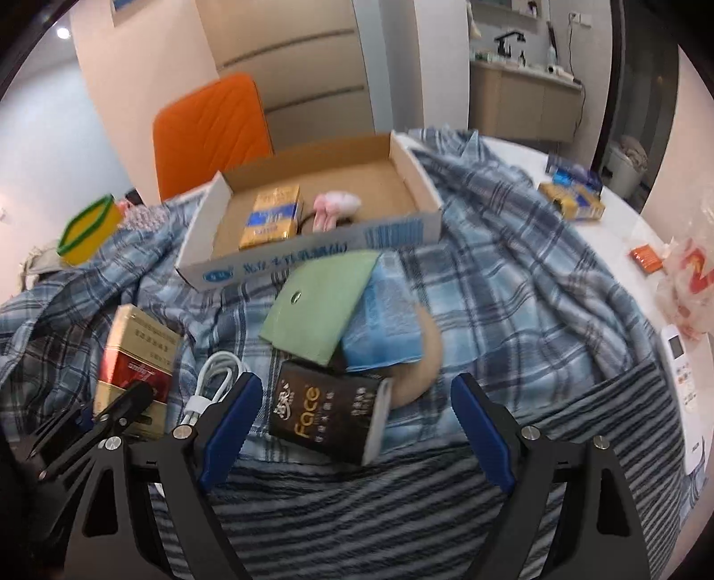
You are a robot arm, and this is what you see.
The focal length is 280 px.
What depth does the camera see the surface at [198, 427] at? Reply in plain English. The scene depth at the surface at [198, 427] is 70 mm.
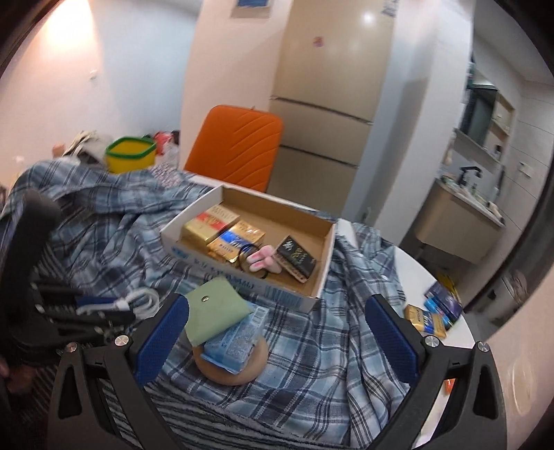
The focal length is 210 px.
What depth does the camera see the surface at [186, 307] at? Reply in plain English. The scene depth at the surface at [186, 307] is 103 mm.
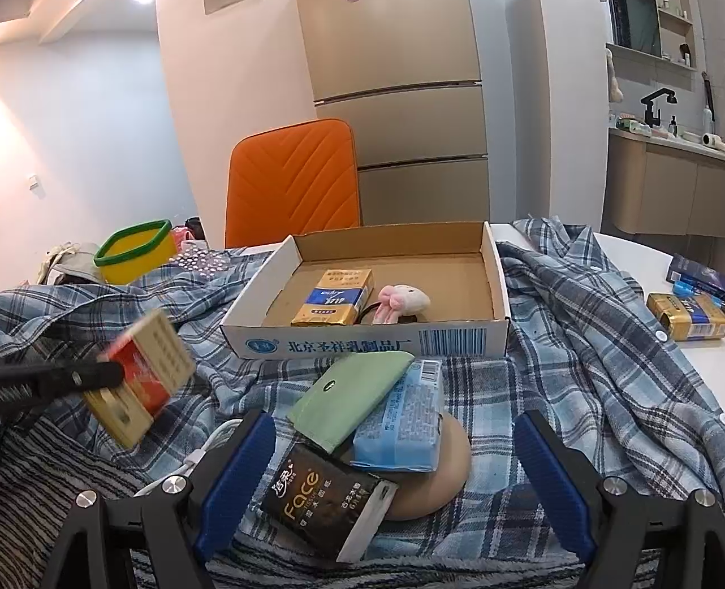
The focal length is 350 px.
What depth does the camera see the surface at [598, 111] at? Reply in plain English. The scene depth at the surface at [598, 111] is 870 mm.
